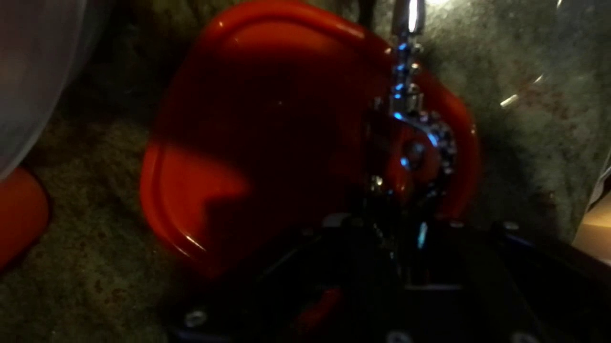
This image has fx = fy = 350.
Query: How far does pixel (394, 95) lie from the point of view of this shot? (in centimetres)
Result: I'd estimate 12.2 cm.
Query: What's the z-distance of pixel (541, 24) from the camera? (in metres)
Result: That's 0.156 m.
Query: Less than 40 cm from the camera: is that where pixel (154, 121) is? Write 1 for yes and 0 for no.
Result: 1
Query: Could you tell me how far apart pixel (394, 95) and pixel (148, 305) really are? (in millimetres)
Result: Somewhere around 211 mm.
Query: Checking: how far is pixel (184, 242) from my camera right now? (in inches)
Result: I'd say 7.7 in.
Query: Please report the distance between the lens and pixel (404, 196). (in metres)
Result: It's 0.131 m away.
